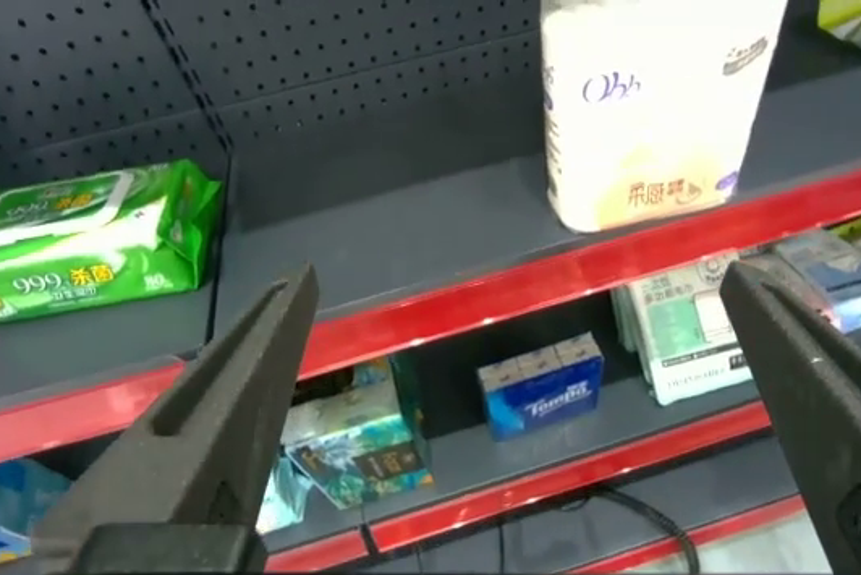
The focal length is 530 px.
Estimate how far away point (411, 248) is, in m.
0.439
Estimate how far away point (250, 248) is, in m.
0.464
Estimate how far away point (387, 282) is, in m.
0.412
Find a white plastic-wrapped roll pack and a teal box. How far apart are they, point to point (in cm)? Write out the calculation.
White plastic-wrapped roll pack: at (654, 63), depth ≈ 34.4 cm
Teal box: at (352, 436), depth ≈ 57.2 cm
Gap in the image plane ≈ 39.4 cm
Depth gap = 57.2 - 34.4 = 22.8 cm
Distance = √(gap in the image plane² + depth gap²) = √(39.4² + 22.8²) = 45.5 cm
